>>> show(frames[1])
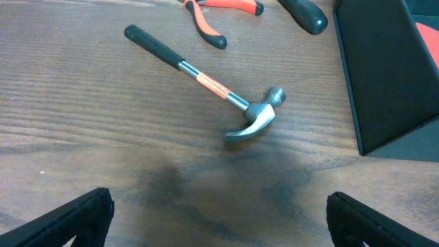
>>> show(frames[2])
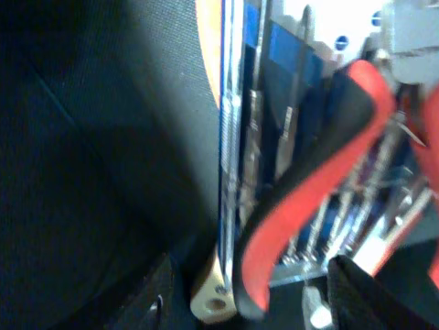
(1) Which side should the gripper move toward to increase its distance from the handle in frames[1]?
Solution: Right.
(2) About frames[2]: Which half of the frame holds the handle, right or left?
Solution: Right.
